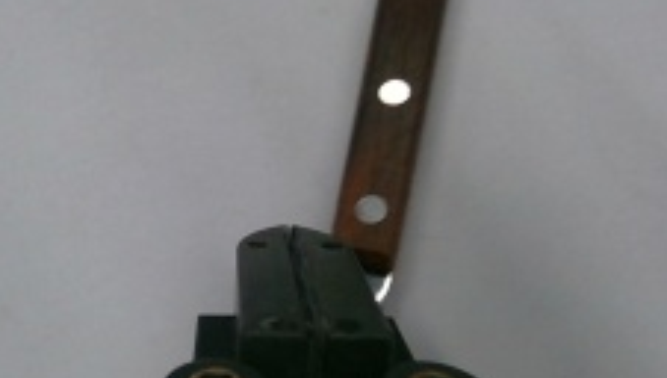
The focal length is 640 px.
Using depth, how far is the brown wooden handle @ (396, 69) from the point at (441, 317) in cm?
About 5.2 cm
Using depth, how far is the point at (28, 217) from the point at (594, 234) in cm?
About 11.8 cm
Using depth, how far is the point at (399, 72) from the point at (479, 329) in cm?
About 5.5 cm
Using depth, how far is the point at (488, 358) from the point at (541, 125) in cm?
About 5.2 cm
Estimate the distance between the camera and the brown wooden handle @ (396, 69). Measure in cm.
About 14.0 cm
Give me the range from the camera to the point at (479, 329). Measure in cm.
About 12.7 cm
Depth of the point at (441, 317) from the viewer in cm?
About 12.8 cm
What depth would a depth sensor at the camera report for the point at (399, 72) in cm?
About 14.0 cm
